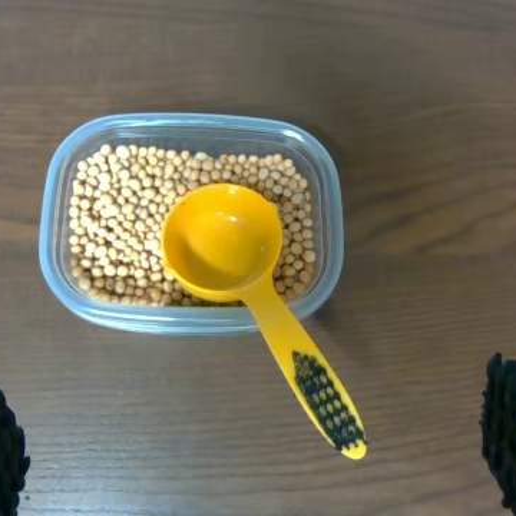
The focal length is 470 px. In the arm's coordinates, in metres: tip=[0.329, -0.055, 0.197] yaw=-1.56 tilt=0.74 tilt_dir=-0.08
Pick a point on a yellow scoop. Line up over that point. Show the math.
Yellow scoop: pixel (224, 227)
Spot straight below the gripper: (207, 412)
Error right in the picture ≈ 0.005 m
Error up in the picture ≈ 0.102 m
Picture right, in the arm's axes = (cos(yaw), sin(yaw)) = (cos(-1.56), sin(-1.56)) = (0.011, -1.000)
Picture up, in the arm's axes = (-sin(yaw), cos(yaw)) = (1.000, 0.011)
Move = error right · picture right + error up · picture up = 0.005 · (0.011, -1.000) + 0.102 · (1.000, 0.011) = (0.102, -0.004) m
New position = tip + move = (0.329, -0.055) + (0.102, -0.004) = (0.431, -0.059) m
Distance to move = √(0.102² + (-0.004)²) = 0.102 m
Lined up to begin with (within 0.02 m)? 0.102 ≥ 0.02, so no
